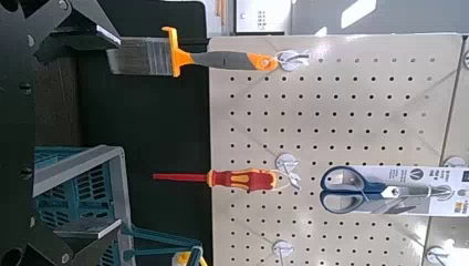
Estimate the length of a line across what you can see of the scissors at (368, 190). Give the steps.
True size ≈ 16.9 cm
Edges: (323, 190), (449, 190)
Size in the image = 449 - 323 = 126 px
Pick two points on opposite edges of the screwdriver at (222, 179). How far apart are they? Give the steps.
True size ≈ 16.6 cm
Edges: (166, 179), (277, 179)
Size in the image = 277 - 166 = 111 px
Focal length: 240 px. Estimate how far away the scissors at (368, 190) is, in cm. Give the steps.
Depth = focal length · true size / size in the image = 240 · 16.9 / 126 = 32.2 cm
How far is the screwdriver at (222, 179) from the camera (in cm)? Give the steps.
Depth = focal length · true size / size in the image = 240 · 16.6 / 111 = 35.9 cm
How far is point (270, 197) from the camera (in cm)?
44.5
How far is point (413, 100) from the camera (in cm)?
39.1
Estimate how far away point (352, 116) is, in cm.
40.4
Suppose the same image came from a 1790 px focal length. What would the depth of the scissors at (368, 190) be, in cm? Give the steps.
Depth = focal length · true size / size in the image = 1790 · 16.9 / 126 = 240.1 cm
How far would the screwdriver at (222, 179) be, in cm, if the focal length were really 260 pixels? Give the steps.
Depth = focal length · true size / size in the image = 260 · 16.6 / 111 = 38.9 cm
